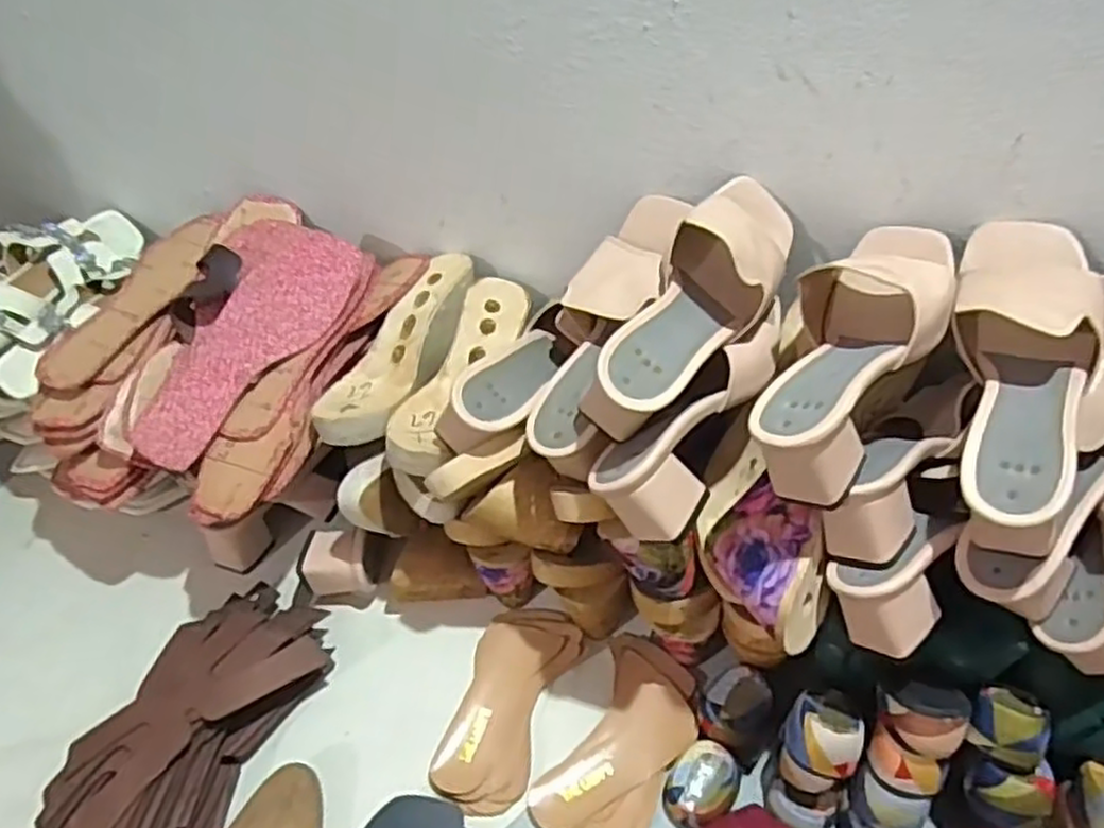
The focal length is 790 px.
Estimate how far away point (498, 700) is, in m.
0.672
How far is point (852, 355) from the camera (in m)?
0.492
